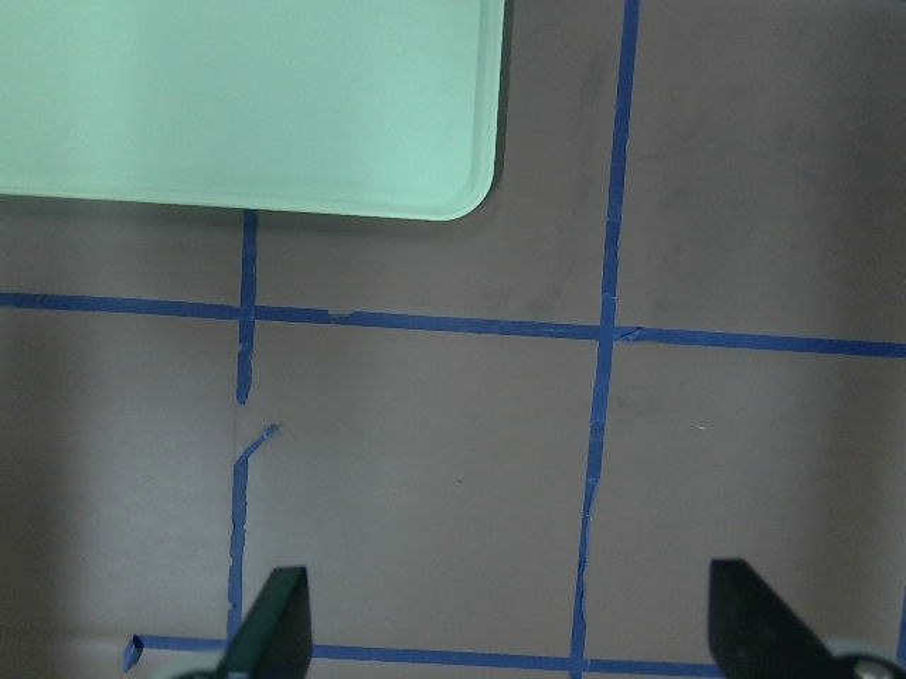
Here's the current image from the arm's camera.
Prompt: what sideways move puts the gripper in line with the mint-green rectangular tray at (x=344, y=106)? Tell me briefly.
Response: Looks like 86 mm to the left.

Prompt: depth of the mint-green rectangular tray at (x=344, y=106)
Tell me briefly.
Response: It's 424 mm away.

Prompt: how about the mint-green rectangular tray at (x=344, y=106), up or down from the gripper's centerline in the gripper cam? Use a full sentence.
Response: Go up to aim at the mint-green rectangular tray at (x=344, y=106).

